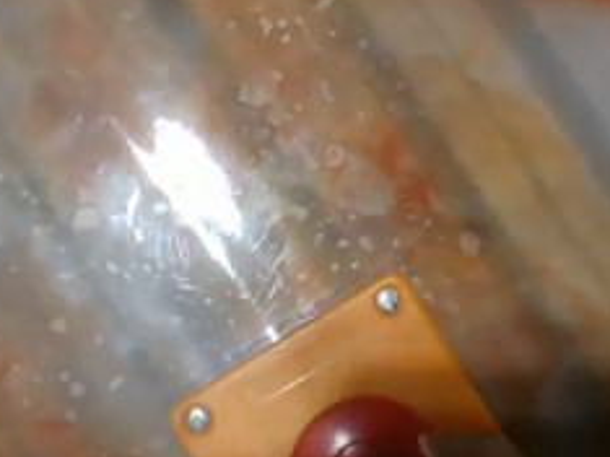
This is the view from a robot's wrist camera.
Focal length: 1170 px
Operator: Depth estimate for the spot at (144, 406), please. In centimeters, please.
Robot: Approximately 36.6 centimeters.
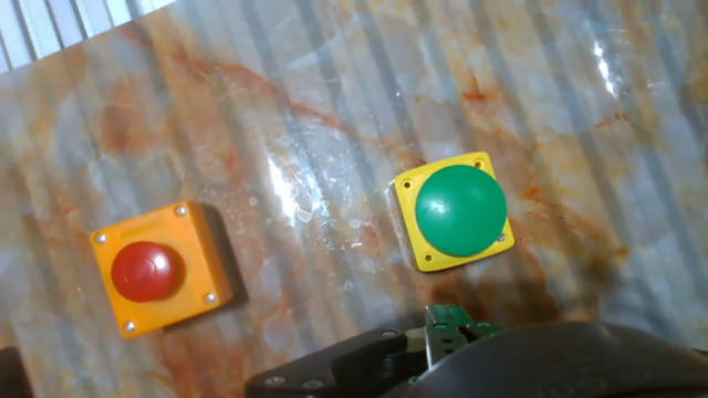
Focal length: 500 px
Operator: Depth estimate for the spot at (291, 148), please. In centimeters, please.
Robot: Approximately 41.8 centimeters.
